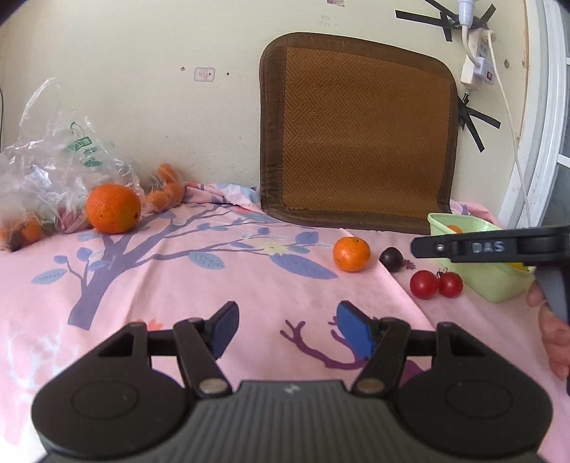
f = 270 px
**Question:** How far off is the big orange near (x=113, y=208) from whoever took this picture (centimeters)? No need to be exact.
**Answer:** 26

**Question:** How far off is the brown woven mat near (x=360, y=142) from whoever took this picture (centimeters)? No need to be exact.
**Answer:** 43

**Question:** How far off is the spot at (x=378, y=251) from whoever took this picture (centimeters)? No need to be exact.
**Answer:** 33

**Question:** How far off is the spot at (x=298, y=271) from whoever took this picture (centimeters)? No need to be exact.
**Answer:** 27

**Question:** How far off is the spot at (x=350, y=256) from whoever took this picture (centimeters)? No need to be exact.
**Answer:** 26

